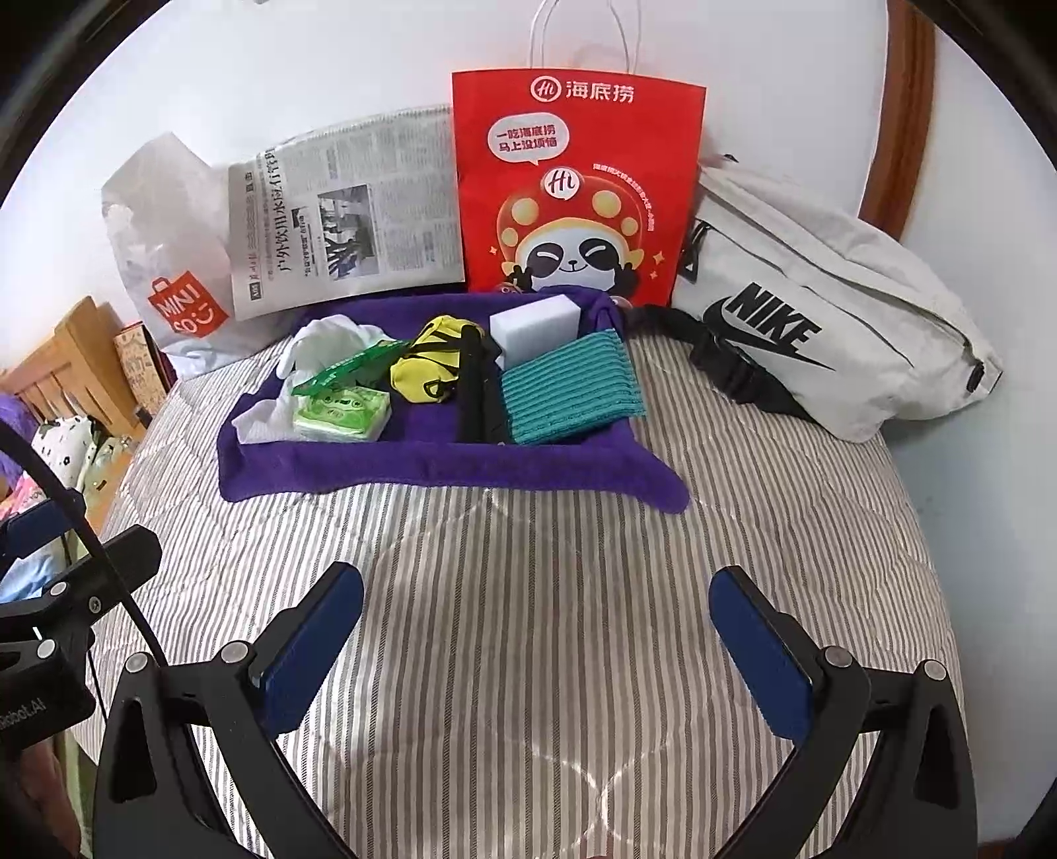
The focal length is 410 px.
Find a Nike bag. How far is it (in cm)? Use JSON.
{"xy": [812, 299], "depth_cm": 29.0}
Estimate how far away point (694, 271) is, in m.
0.365
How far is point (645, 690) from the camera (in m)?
0.209
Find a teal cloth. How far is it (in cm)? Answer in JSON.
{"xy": [581, 386], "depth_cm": 30.1}
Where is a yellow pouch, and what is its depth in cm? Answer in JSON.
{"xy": [427, 371], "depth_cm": 32.9}
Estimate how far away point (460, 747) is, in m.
0.187
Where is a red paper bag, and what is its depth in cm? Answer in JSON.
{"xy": [578, 168], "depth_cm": 31.3}
